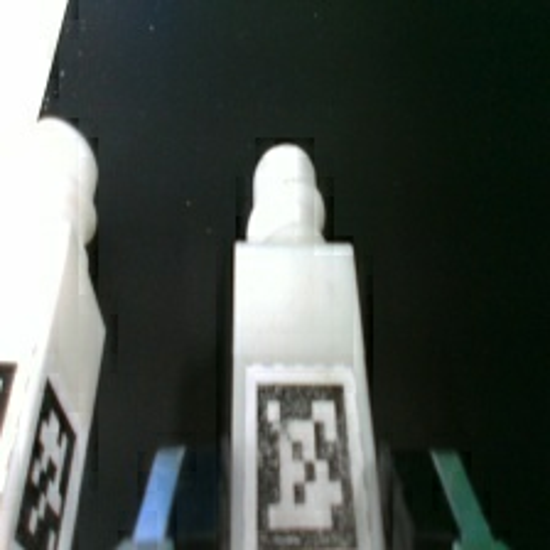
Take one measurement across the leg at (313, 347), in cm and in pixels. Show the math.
True size ≈ 2.7 cm
Opposite edges: (232, 347), (362, 347)
Apparent size = 362 - 232 = 130 px
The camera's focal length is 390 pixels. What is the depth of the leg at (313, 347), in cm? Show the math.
Depth = focal length · true size / apparent size = 390 · 2.7 / 130 = 8.1 cm
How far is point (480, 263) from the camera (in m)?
0.136
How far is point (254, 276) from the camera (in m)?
0.082
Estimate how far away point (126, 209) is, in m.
0.132
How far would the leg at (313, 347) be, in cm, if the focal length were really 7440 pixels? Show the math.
Depth = focal length · true size / apparent size = 7440 · 2.7 / 130 = 154.5 cm
